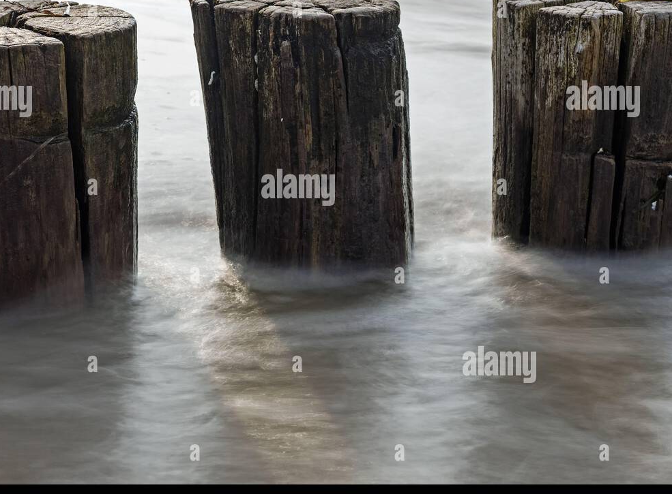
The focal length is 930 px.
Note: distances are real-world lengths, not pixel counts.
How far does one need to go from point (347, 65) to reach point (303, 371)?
1174 mm

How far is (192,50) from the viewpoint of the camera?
8.16m

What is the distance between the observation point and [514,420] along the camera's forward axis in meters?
3.12

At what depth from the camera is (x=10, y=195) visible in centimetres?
324

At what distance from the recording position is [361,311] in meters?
3.81

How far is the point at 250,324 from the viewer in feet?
12.2

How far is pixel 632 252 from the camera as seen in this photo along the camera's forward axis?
406cm

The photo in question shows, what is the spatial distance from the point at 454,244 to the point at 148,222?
1572mm

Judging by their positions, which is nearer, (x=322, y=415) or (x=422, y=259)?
(x=322, y=415)

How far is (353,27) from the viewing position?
352cm

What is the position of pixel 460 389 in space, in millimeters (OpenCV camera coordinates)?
(440, 504, 3324)

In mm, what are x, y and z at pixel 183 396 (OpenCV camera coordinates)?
(-532, 520, 3230)

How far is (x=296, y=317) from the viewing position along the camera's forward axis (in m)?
3.77

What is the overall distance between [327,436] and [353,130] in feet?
4.13

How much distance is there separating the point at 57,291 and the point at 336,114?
126 cm

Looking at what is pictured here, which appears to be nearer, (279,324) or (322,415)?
(322,415)

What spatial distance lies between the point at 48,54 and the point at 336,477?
169cm

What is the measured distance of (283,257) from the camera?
12.7 feet

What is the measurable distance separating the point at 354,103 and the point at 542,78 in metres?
0.84

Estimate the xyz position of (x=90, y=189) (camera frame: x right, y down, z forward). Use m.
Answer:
(-0.91, -0.21, 3.40)

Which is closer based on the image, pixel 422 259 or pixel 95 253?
pixel 95 253
